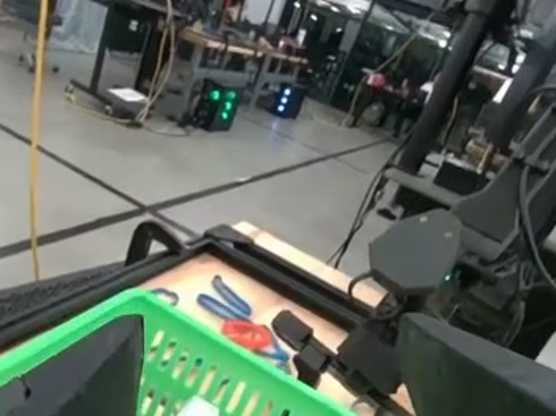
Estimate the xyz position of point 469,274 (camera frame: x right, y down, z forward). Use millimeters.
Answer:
(159, 56, 444)

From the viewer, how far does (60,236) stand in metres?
2.295

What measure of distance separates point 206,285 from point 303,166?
4.325m

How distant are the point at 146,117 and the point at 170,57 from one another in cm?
55.5

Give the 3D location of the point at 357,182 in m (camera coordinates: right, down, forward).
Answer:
(0.746, -0.237, 5.082)

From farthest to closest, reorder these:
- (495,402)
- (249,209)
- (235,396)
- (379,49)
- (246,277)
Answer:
(379,49) > (249,209) > (246,277) > (235,396) > (495,402)

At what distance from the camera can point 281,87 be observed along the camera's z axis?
5.853 meters

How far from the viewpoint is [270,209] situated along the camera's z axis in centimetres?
355.8

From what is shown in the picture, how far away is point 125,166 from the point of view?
132.17 inches

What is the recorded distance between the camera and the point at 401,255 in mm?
407

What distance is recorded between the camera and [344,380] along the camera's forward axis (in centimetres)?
44.1

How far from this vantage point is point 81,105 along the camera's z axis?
165.76 inches

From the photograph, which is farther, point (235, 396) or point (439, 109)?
point (439, 109)

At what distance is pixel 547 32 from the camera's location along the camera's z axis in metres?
0.972

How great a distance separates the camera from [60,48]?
522.3 centimetres

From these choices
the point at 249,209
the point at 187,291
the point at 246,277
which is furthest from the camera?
the point at 249,209

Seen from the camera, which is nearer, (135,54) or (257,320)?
(257,320)

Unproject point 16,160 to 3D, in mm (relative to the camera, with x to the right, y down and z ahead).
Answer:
(-1504, -276, 2829)

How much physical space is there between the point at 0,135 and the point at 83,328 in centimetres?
335.8

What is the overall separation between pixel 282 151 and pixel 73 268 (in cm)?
326.4

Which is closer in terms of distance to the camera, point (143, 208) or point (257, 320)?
point (257, 320)

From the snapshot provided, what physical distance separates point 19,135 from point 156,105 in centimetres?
173.2

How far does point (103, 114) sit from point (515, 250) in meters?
4.166
